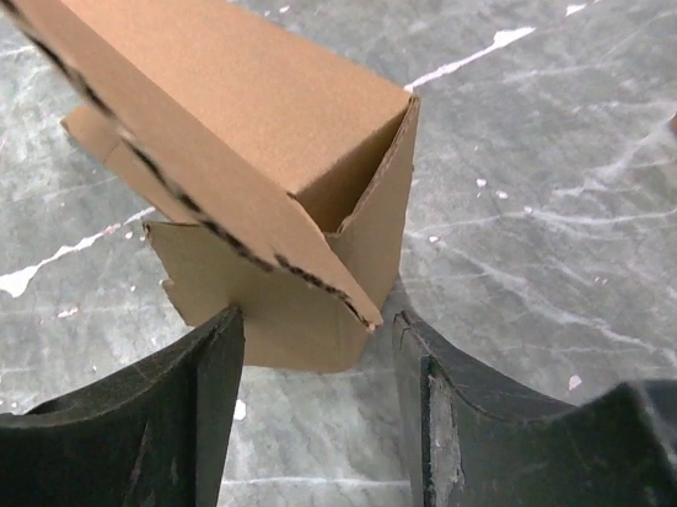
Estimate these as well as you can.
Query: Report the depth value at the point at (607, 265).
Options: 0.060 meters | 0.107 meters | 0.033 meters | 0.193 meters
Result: 0.193 meters
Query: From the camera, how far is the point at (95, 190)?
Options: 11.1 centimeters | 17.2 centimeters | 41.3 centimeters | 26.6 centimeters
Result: 26.6 centimeters
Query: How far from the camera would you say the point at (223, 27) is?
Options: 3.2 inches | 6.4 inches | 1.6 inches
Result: 6.4 inches
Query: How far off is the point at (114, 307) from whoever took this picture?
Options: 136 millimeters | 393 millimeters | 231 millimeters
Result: 231 millimeters
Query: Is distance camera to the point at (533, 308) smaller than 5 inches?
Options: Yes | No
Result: No
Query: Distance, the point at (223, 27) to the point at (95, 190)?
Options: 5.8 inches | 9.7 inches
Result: 5.8 inches
